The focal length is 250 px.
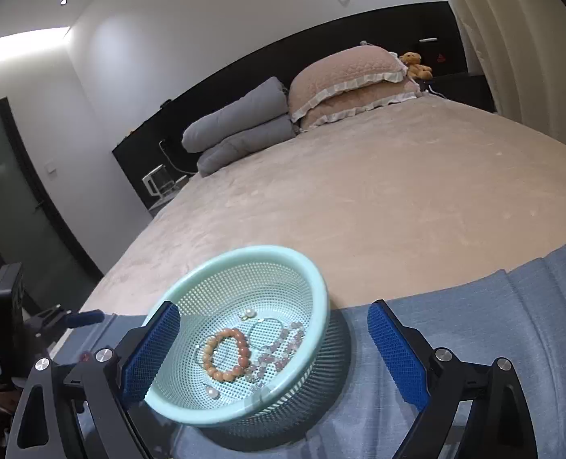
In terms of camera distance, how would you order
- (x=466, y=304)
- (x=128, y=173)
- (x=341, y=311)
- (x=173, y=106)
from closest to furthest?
(x=466, y=304), (x=341, y=311), (x=173, y=106), (x=128, y=173)

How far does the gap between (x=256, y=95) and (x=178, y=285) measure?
1.173 meters

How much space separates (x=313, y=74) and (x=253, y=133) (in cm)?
45.6

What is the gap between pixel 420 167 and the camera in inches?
16.81

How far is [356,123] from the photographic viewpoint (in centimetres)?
92.9

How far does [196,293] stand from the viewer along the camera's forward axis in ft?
0.971

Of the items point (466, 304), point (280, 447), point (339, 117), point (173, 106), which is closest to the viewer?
point (280, 447)

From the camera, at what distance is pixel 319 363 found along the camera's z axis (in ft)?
0.696

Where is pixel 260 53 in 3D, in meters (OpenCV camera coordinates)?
(-0.127, -1.137, 1.311)

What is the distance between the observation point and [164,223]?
0.906 meters

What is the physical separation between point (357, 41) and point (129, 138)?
6.379 feet

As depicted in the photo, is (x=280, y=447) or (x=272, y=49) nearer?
(x=280, y=447)

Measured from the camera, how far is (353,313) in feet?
0.796

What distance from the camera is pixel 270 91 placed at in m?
1.138

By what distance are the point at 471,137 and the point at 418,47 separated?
1.208m

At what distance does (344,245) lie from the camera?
0.341 m

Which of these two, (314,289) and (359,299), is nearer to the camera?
(314,289)

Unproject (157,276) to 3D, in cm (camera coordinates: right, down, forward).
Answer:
(-29.1, 11.0, 52.3)

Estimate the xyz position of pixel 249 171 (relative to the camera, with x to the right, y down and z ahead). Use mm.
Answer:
(-127, -224, 939)

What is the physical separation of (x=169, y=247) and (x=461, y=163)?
73.7 centimetres

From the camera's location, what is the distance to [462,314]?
0.175m

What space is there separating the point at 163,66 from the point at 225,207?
5.214ft
